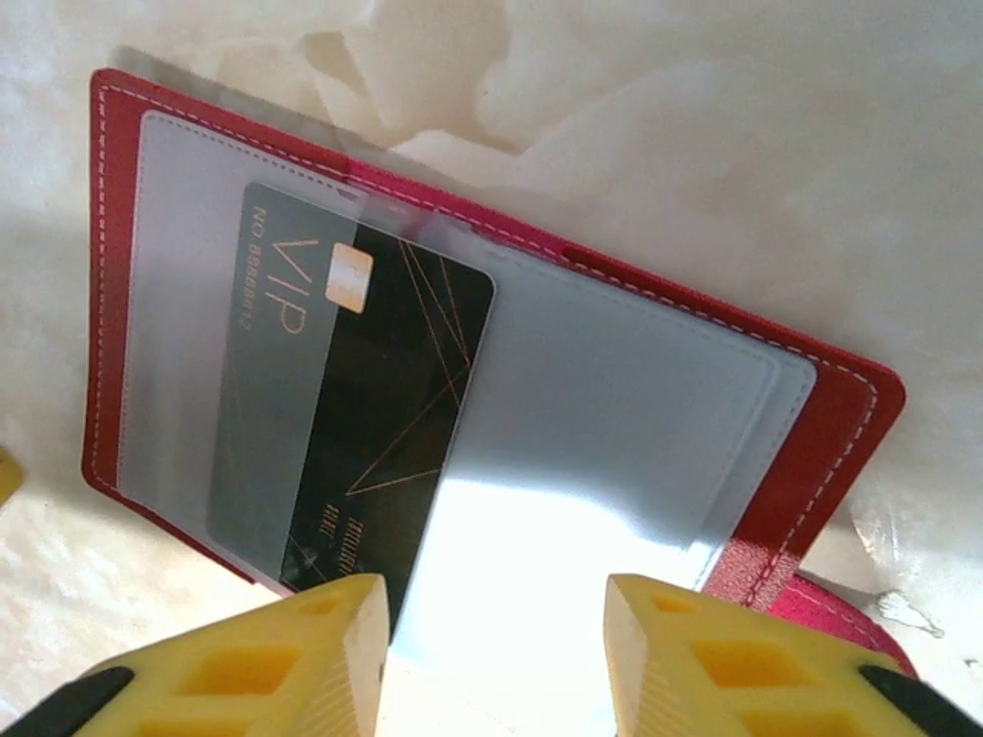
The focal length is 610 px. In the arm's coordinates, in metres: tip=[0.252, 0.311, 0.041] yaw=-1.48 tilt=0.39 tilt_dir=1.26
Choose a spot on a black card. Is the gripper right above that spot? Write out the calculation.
Black card: pixel (384, 415)
Going straight down, the gripper lands at: (534, 533)
Error right in the picture ~ -0.028 m
Error up in the picture ~ 0.021 m
Picture right, in the arm's axes = (cos(yaw), sin(yaw)) = (cos(-1.48), sin(-1.48)) = (0.091, -0.996)
Picture up, in the arm's axes = (-sin(yaw), cos(yaw)) = (0.996, 0.091)
Move = error right * picture right + error up * picture up = -0.028 * (0.091, -0.996) + 0.021 * (0.996, 0.091) = (0.018, 0.030) m
Target = tip + move = (0.252, 0.311) + (0.018, 0.030) = (0.270, 0.341) m
Length of the move = sqrt(0.018**2 + 0.030**2) = 0.035 m
Lined up (within 0.02 m)? 0.035 >= 0.02, so no
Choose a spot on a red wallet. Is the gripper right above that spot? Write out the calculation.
Red wallet: pixel (800, 461)
Going straight down, the gripper lands at: (534, 533)
Error right in the picture ~ 0.043 m
Error up in the picture ~ 0.019 m
Picture right, in the arm's axes = (cos(yaw), sin(yaw)) = (cos(-1.48), sin(-1.48)) = (0.091, -0.996)
Picture up, in the arm's axes = (-sin(yaw), cos(yaw)) = (0.996, 0.091)
Move = error right * picture right + error up * picture up = 0.043 * (0.091, -0.996) + 0.019 * (0.996, 0.091) = (0.023, -0.041) m
Target = tip + move = (0.252, 0.311) + (0.023, -0.041) = (0.275, 0.270) m
Length of the move = sqrt(0.023**2 + (-0.041)**2) = 0.047 m
Lined up (within 0.02 m)? 0.047 >= 0.02, so no
